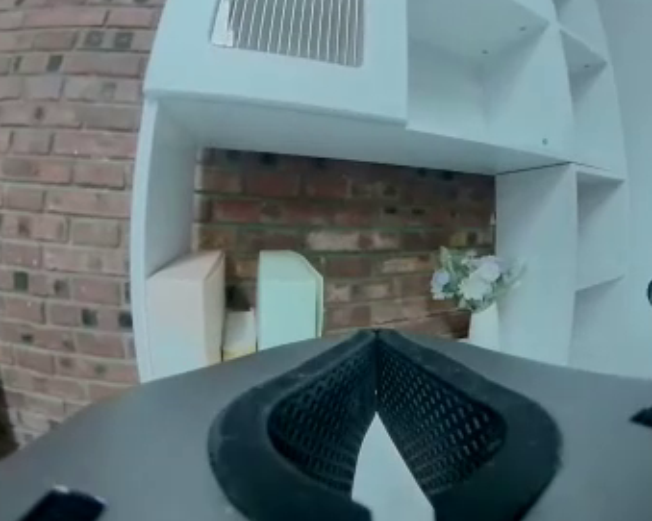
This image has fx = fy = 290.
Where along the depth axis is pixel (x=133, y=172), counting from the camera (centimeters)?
Looks like 53.1 centimeters.
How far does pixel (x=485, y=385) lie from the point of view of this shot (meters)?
Looks like 0.071 meters.
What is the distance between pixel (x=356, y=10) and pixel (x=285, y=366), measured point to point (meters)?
Somewhere around 0.394 meters.
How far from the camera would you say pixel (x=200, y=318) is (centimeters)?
I'd say 29.5 centimeters.
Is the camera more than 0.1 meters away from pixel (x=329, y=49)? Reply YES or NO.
YES.
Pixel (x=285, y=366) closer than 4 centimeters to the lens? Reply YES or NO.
NO.
